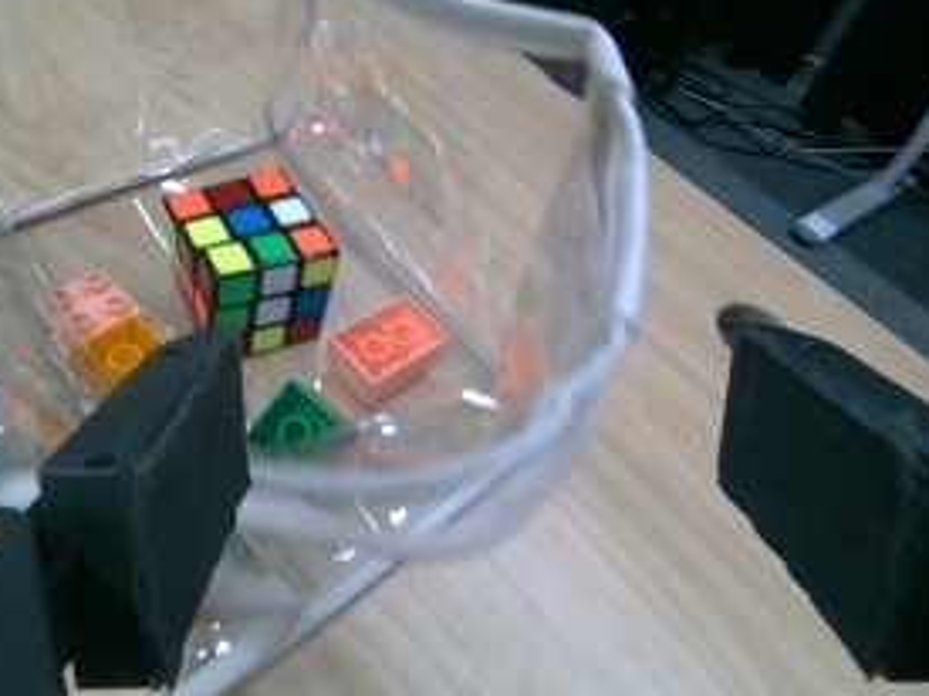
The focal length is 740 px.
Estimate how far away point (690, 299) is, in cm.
42.6
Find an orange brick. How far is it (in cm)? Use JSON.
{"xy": [116, 349], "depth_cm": 29.7}
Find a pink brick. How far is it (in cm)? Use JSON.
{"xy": [92, 305], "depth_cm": 30.9}
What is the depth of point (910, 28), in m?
1.722
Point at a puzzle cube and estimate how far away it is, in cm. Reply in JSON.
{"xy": [251, 255], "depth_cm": 29.7}
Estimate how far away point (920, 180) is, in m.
1.841
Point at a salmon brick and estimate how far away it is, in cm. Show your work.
Pixel: (386, 349)
Edge pixels: (360, 321), (417, 378)
Span in the image = sqrt((417 - 360)^2 + (378 - 321)^2) = 81 px
True span: about 3.7 cm
Distance from the camera = focal length * true span / span in the image = 740 * 3.7 / 81 = 33.8 cm
